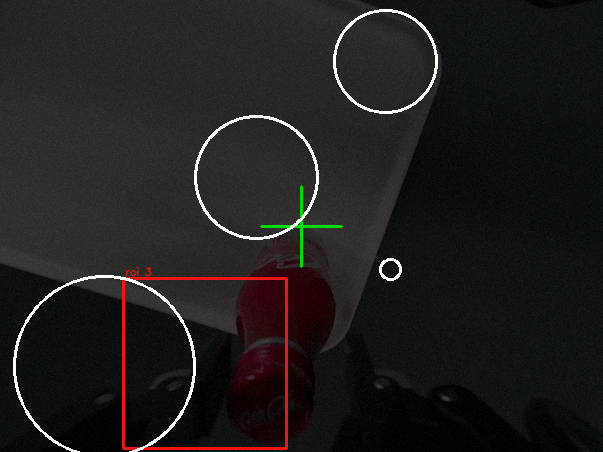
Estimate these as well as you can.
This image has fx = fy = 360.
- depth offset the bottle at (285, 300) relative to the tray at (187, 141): -115 mm.
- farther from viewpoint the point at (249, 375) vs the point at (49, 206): The point at (49, 206).
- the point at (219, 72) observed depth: 268 mm.
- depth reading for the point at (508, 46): 271 mm.
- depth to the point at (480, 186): 289 mm.
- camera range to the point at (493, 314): 310 mm.
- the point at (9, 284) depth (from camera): 295 mm.
